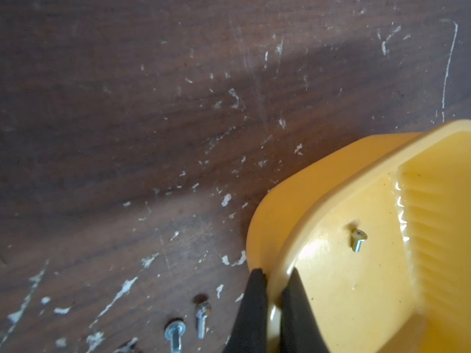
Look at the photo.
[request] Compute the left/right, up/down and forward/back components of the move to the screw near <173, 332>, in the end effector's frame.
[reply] Left by 0.057 m / down by 0.061 m / forward by 0.011 m
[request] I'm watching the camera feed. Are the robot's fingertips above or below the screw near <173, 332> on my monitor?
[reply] Above
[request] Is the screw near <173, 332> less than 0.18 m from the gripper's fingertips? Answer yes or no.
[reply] Yes
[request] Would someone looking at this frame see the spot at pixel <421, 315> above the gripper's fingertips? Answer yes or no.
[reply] No
